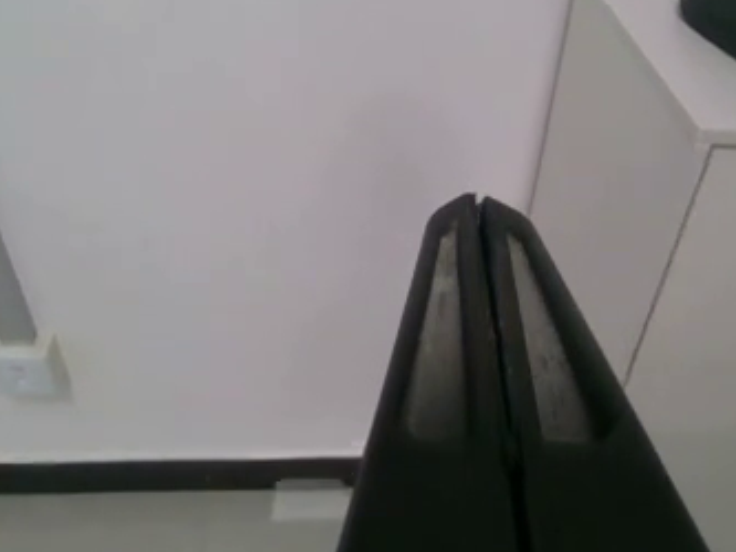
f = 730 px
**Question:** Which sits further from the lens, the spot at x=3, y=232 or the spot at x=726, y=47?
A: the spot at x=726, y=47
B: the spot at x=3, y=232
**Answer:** B

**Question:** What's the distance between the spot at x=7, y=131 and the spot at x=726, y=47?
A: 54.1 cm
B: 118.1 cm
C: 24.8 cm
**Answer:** A

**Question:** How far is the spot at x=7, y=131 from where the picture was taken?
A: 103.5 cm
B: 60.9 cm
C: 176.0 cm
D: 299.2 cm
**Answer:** B

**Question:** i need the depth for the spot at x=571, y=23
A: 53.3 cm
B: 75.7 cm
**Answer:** A

